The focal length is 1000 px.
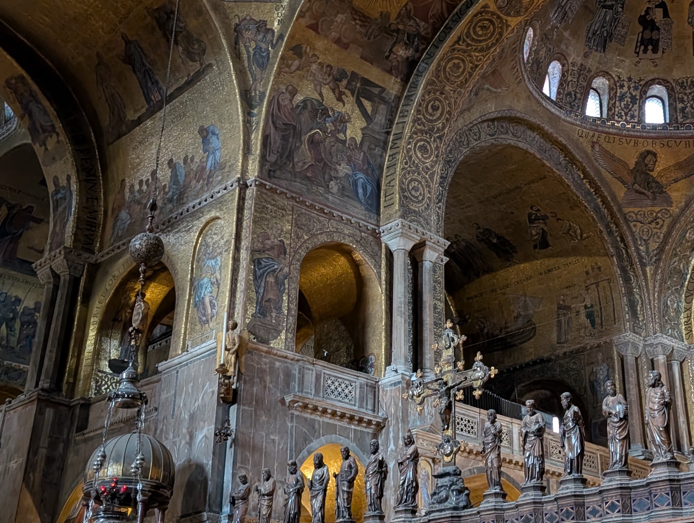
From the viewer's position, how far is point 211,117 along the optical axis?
17733 mm

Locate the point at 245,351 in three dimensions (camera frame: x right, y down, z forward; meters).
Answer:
(-1.54, 1.37, 15.65)

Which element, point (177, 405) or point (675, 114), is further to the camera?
point (675, 114)

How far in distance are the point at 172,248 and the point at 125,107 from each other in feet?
11.0

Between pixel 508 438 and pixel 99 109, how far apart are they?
396 inches

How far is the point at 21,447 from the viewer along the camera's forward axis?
59.3 feet

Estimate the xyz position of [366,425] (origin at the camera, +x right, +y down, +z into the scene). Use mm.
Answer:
(337, 2705, 16710)

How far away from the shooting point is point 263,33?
1719 centimetres

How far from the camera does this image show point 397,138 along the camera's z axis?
18344 millimetres

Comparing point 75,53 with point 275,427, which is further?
point 75,53

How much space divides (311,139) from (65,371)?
245 inches

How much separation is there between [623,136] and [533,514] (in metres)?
12.8

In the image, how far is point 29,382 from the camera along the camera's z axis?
18.9 m

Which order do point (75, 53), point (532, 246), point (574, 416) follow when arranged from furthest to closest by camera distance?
1. point (532, 246)
2. point (75, 53)
3. point (574, 416)

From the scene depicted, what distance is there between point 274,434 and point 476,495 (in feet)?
13.2

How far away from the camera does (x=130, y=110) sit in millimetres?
19425

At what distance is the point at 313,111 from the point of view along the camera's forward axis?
17.6 m

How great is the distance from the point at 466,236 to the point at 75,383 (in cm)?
963

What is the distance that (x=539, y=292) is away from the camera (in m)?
23.3

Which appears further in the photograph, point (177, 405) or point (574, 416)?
point (177, 405)

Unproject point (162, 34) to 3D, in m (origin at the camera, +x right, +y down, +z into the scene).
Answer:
(-3.26, -4.04, 18.03)

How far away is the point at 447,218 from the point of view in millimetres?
23234

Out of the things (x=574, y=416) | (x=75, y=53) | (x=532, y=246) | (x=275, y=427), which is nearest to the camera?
(x=574, y=416)
